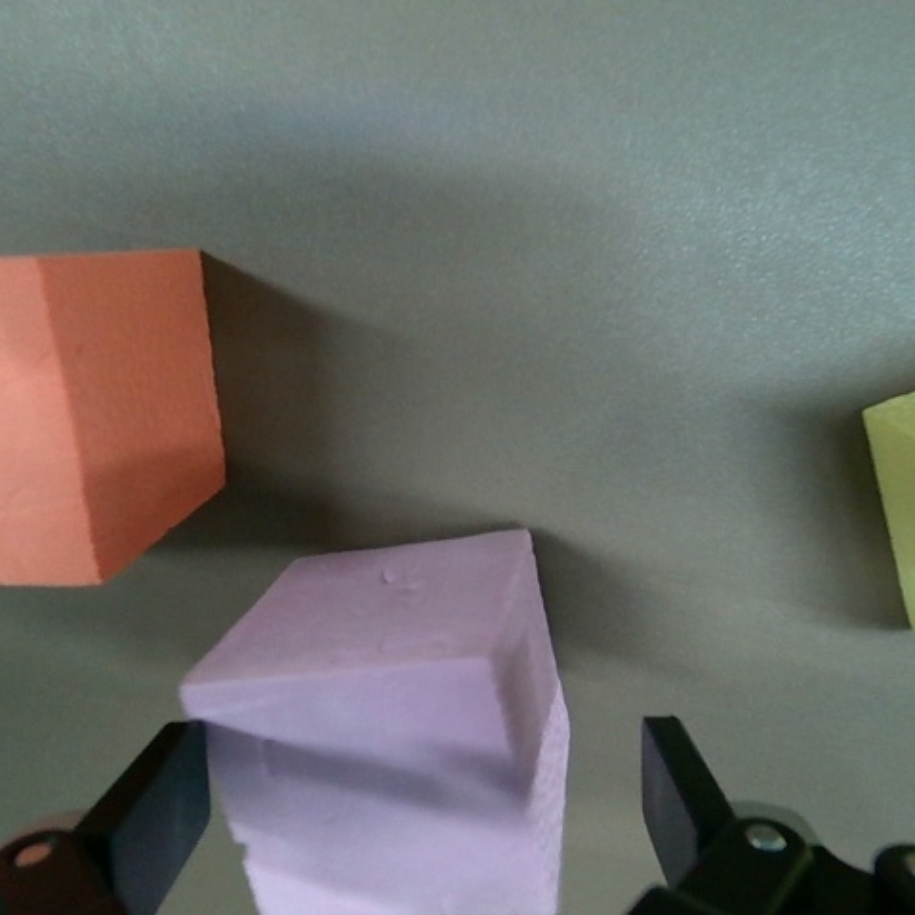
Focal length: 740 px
(1) Suppose the image is a map with north at the bottom. Is the orange-red block at (40, 424) north of the pink block at (380, 704)?
Solution: no
(2) If I stand where the camera is, which way do I move my hand to go from the orange-red block at (40, 424) to the pink block at (380, 704), left or right?
Solution: right
(3) For the pink block at (380, 704) to have a larger x coordinate than the orange-red block at (40, 424), which way must the x-axis increase across the image: left or right?
Solution: right
